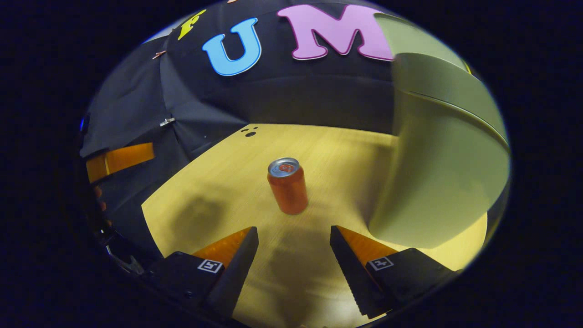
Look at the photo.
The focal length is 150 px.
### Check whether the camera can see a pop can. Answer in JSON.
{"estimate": true}

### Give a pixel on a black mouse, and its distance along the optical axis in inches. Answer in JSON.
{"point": null, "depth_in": null}

